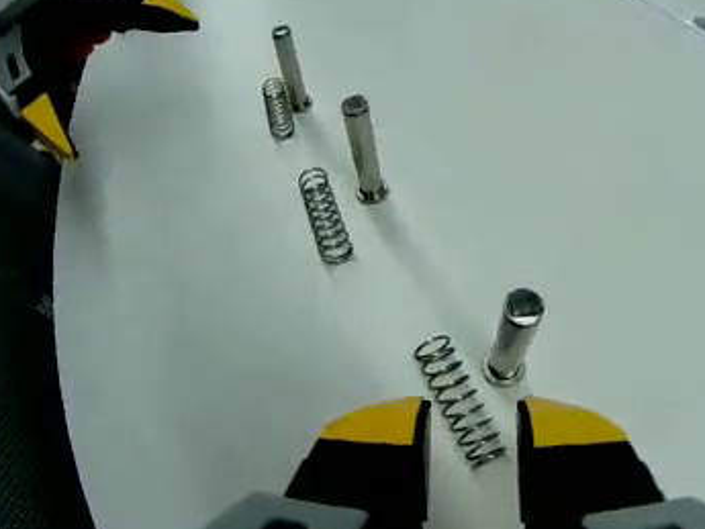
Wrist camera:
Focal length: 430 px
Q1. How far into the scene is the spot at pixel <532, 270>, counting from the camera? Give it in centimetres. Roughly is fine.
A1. Approx. 18 centimetres

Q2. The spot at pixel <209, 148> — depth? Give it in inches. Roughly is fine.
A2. Approx. 10 inches

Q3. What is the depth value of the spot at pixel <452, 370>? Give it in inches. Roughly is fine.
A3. Approx. 6 inches

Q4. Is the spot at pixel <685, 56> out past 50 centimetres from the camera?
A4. No

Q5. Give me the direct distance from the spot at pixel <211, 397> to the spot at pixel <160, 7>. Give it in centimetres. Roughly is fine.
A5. Approx. 23 centimetres

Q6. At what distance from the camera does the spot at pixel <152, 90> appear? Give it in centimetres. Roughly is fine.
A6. Approx. 32 centimetres

